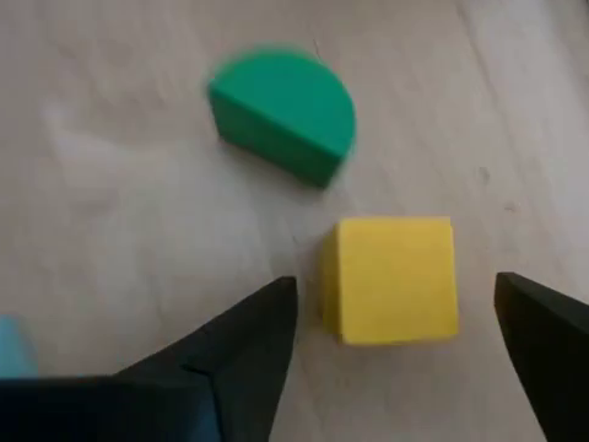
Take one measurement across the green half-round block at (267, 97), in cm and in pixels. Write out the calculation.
Actual size ≈ 3.7 cm
Endpoints: (217, 71), (353, 143)
Apparent size = √((353 − 217)² + (143 − 71)²) = 154 px
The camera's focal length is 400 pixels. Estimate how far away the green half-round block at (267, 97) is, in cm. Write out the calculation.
Depth = focal length × actual size / apparent size = 400 × 3.7 / 154 = 9.6 cm
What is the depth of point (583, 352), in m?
0.067
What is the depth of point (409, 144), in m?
0.137
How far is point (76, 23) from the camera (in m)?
0.116
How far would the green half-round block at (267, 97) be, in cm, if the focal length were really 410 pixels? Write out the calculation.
Depth = focal length × actual size / apparent size = 410 × 3.7 / 154 = 9.9 cm
